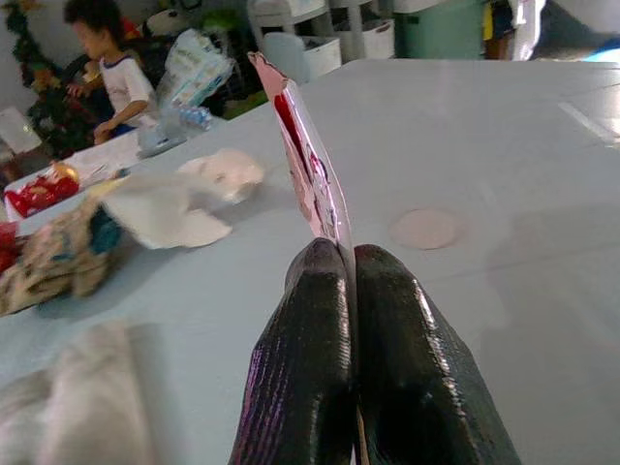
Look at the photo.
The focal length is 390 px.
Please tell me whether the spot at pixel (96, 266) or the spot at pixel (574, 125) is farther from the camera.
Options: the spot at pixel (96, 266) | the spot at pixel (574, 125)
the spot at pixel (574, 125)
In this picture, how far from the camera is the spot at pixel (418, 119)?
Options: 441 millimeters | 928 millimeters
441 millimeters
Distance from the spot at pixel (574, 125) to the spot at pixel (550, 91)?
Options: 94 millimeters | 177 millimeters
94 millimeters
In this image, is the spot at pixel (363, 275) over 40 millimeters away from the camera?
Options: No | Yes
Yes
